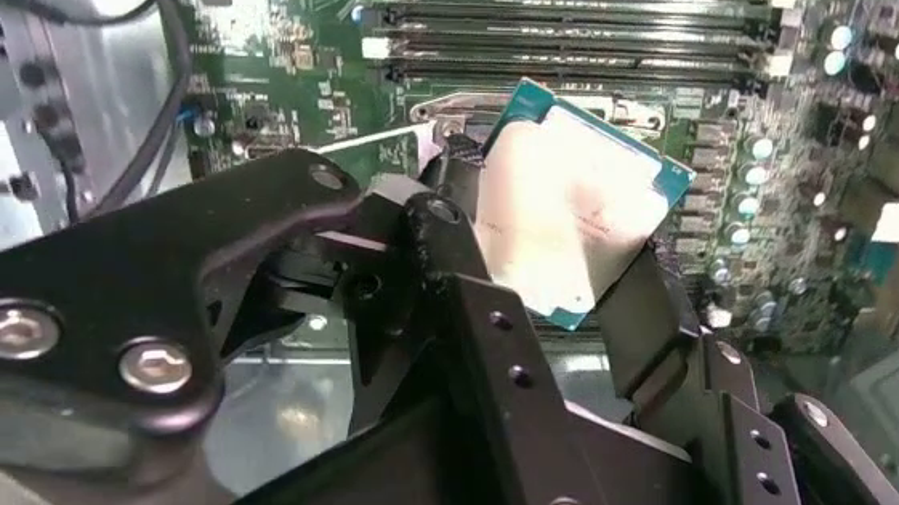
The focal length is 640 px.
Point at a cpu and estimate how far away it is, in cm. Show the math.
Position in the image: (568, 215)
Endpoints: (481, 167), (636, 254)
Size in pixels = √((636 - 481)² + (254 - 167)²) = 178 px
Physical size ≈ 4.2 cm
Distance from the camera = focal length · physical size / size in pixels = 640 · 4.2 / 178 = 15.1 cm
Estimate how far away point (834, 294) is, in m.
0.300
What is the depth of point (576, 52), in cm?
24.3
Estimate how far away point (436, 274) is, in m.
0.095
